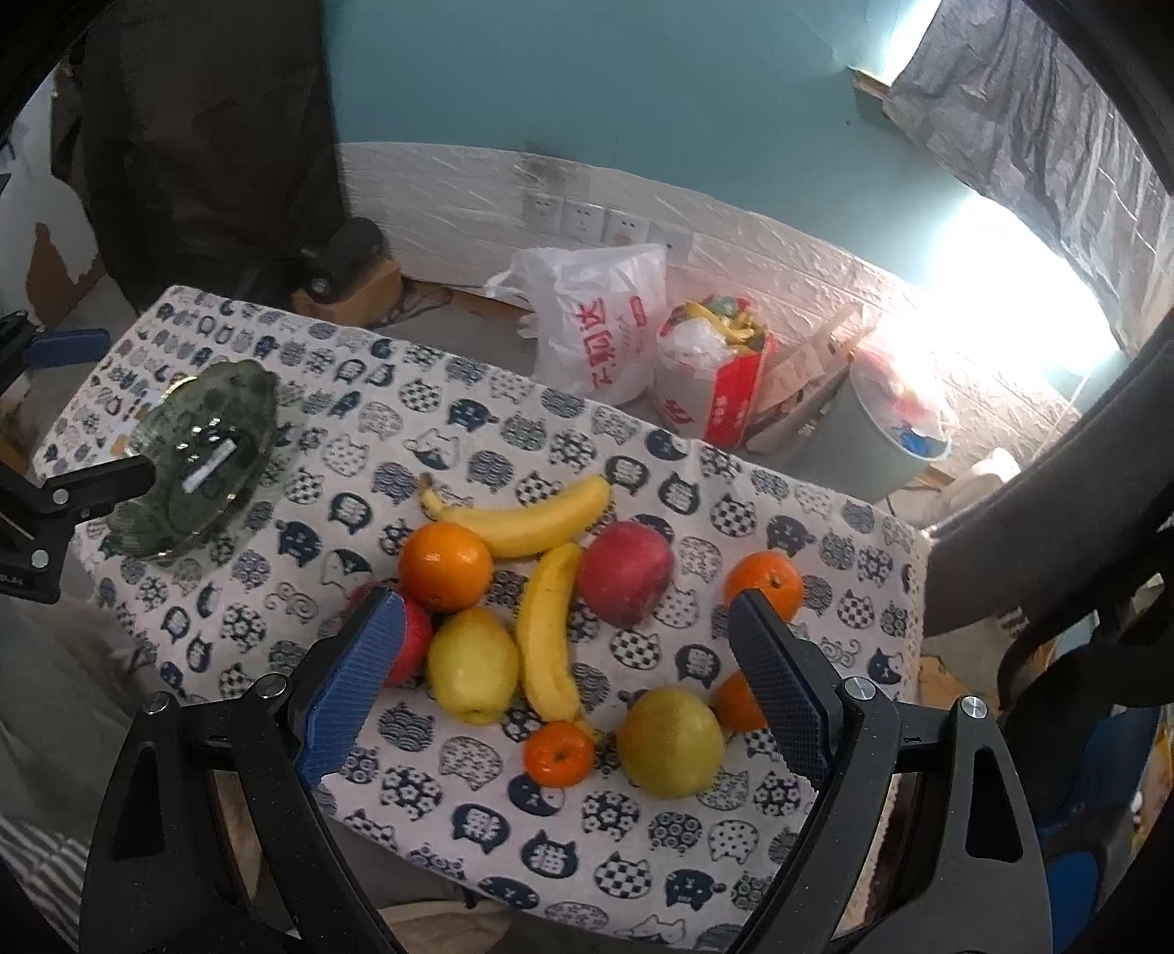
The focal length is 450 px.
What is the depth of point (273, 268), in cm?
80.4
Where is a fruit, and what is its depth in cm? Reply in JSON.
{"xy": [519, 531], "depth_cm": 33.8}
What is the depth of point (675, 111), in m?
0.542
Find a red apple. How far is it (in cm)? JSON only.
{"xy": [625, 568], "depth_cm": 29.7}
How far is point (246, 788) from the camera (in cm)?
4.5
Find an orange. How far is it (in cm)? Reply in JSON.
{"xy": [446, 564], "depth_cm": 29.0}
